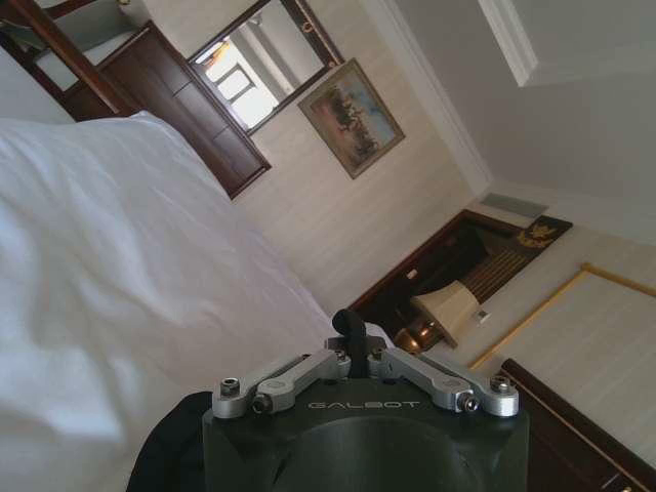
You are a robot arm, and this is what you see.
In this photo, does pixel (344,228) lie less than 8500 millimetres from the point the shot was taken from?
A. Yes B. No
A
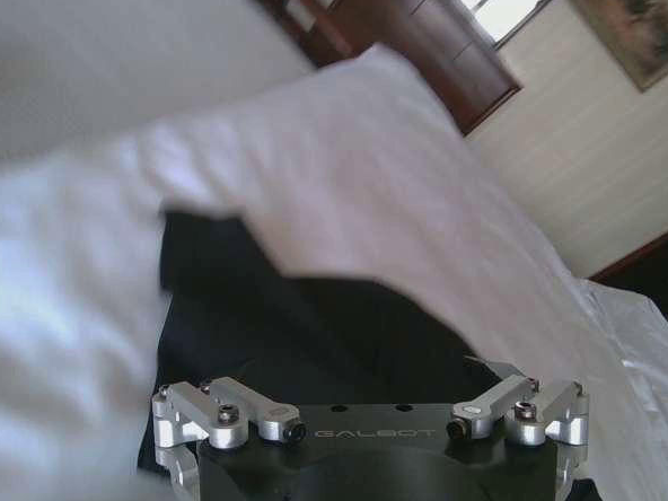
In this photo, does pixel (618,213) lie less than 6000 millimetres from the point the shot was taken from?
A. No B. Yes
B
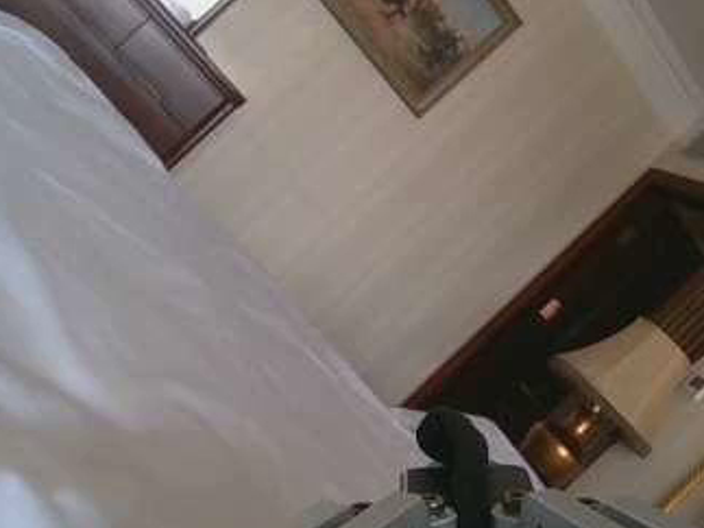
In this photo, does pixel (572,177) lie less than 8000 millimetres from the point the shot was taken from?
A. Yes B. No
A
